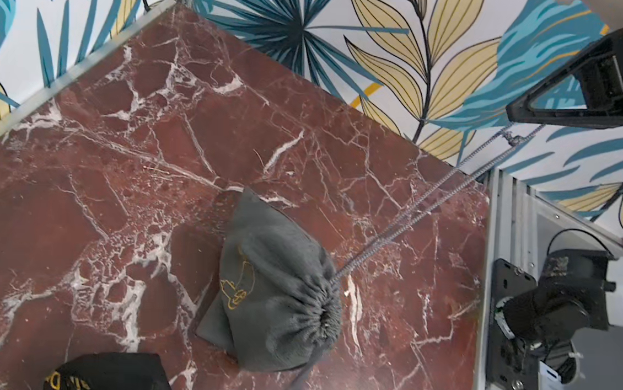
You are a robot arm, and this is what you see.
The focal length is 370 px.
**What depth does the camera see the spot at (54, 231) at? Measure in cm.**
40.3 cm.

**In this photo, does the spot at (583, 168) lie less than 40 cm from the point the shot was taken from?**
No.

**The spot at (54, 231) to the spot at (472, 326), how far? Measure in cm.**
59.0 cm.

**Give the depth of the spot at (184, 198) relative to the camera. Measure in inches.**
19.7 in.

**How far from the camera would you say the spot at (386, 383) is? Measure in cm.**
48.8 cm.

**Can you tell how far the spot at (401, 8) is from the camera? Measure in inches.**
26.7 in.

